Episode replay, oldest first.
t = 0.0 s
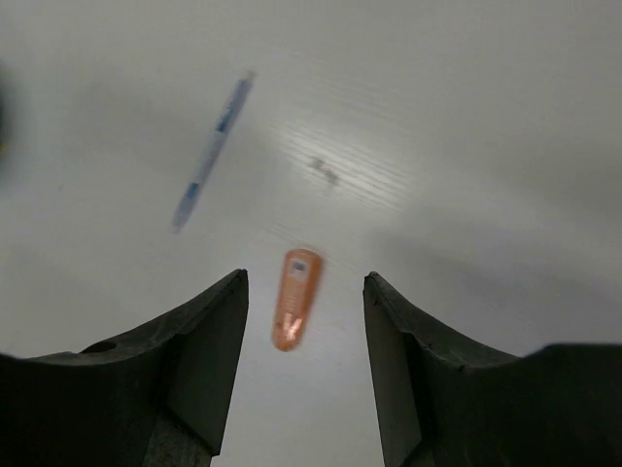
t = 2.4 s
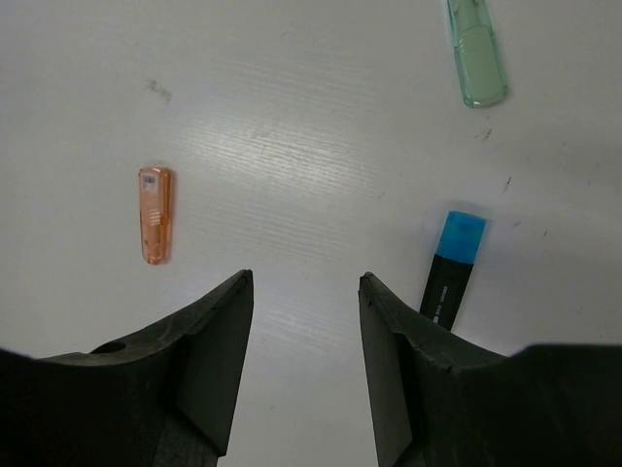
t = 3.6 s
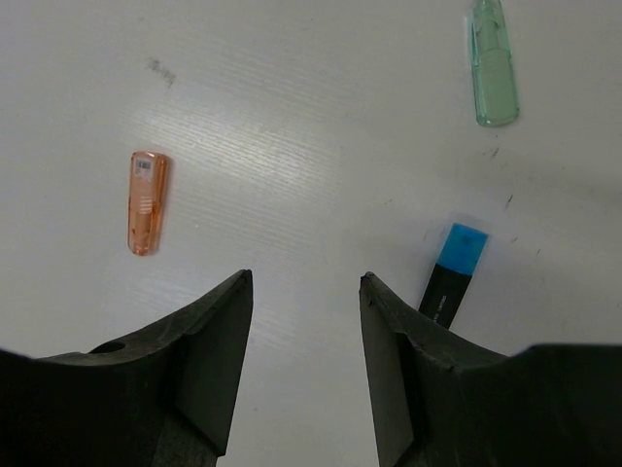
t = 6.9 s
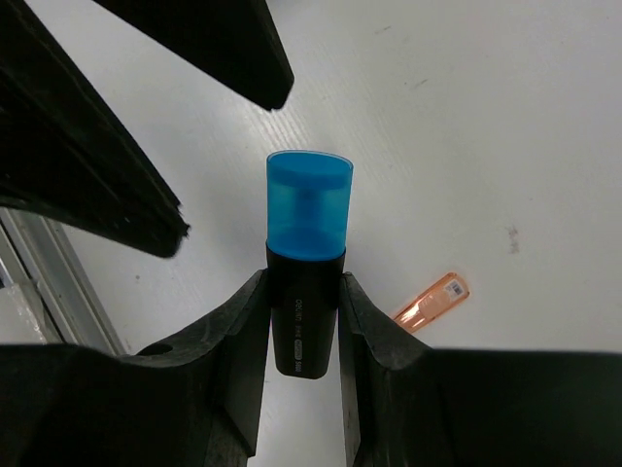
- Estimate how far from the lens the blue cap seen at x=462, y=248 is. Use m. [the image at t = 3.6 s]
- 0.274 m
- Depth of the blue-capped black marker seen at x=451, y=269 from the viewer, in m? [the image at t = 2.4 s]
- 0.268 m
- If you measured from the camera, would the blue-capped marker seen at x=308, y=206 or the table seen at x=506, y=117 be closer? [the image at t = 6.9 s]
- the blue-capped marker
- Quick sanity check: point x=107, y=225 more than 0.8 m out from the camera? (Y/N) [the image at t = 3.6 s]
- N
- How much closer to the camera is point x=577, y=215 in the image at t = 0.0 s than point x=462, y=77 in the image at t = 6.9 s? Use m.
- 0.126 m
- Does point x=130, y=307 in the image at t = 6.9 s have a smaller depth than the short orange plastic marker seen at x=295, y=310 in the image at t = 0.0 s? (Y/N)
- N
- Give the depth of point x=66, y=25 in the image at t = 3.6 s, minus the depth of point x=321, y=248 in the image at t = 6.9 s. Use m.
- 0.180 m
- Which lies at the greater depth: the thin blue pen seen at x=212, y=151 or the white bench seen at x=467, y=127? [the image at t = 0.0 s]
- the thin blue pen
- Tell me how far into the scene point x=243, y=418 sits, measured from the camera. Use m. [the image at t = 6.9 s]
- 0.089 m
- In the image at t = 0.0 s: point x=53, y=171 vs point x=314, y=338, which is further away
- point x=53, y=171
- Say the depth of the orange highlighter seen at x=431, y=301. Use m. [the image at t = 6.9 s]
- 0.354 m
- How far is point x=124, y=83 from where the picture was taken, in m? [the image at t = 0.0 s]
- 0.339 m
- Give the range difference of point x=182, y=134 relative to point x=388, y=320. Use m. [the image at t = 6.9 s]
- 0.280 m
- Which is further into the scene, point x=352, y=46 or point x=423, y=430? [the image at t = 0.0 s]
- point x=352, y=46
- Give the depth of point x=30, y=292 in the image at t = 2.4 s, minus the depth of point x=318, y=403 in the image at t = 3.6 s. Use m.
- 0.065 m
